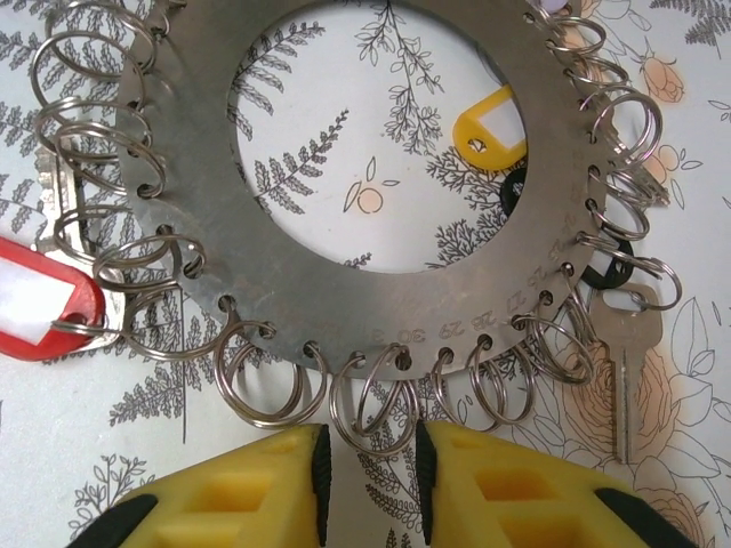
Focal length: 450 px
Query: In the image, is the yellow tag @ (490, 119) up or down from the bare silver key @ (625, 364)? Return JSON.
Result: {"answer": "up"}
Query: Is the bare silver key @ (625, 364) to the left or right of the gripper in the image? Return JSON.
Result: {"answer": "right"}
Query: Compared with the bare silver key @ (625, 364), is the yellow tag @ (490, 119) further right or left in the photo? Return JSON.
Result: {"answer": "left"}
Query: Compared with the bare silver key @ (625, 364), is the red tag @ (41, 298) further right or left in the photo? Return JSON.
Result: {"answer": "left"}
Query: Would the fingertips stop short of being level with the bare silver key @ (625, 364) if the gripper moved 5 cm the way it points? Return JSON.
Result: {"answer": false}
